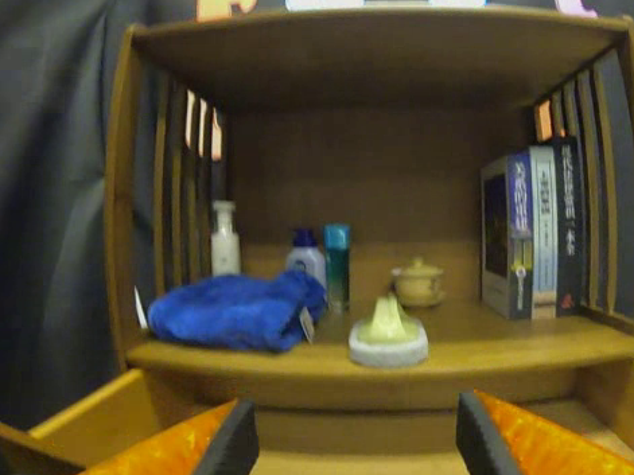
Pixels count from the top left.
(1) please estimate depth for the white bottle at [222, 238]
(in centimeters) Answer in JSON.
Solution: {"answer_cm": 67.5}
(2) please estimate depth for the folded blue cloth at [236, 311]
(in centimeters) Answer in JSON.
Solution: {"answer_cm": 45.4}
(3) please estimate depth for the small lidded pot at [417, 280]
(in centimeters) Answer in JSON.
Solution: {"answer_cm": 64.9}
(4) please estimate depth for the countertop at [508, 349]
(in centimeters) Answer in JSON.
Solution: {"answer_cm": 41.4}
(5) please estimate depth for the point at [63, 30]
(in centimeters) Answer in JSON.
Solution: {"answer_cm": 102.5}
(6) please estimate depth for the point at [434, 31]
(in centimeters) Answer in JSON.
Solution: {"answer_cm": 42.4}
